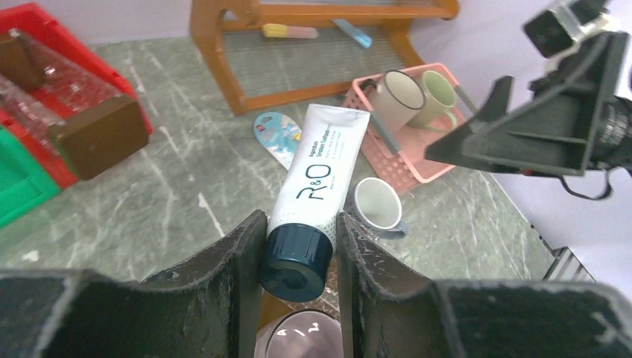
the tube seen at x=312, y=194 width (real) (centimetres) = 3.0
foreground pick, the red plastic bin seen at x=24, y=16 vs the tube seen at x=312, y=194 = tube
